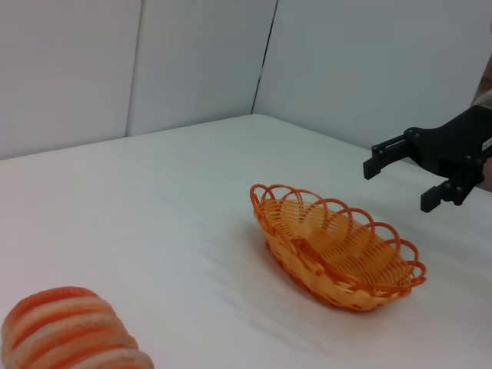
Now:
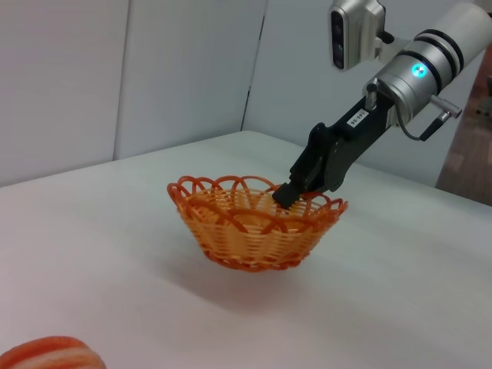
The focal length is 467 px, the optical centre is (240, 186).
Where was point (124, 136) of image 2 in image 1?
[137, 114]
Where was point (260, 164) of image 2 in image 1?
[270, 147]
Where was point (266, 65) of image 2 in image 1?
[279, 49]
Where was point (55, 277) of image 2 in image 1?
[69, 240]
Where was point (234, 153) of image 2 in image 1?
[244, 135]
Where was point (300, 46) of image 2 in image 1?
[313, 31]
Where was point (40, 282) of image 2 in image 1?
[55, 244]
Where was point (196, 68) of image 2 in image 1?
[209, 50]
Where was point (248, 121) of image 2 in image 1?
[260, 105]
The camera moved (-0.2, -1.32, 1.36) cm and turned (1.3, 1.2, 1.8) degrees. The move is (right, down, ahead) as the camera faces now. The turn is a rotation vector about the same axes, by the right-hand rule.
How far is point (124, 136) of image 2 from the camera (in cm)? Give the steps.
Match in image 1: (137, 114)
Lens distortion: small
Corrected for the turn = (137, 114) rotated by (-1.3, -1.2, -1.8) degrees = (125, 128)
Disparity in y = 128 - 136 = -8 px, too small to triangulate
Depth by eye ≈ 63.8 cm
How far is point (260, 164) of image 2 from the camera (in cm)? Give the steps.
Match in image 1: (270, 147)
Lens distortion: small
Corrected for the turn = (270, 147) rotated by (-1.3, -1.2, -1.8) degrees = (259, 157)
Disparity in y = 157 - 164 = -7 px, too small to triangulate
Depth by eye ≈ 75.8 cm
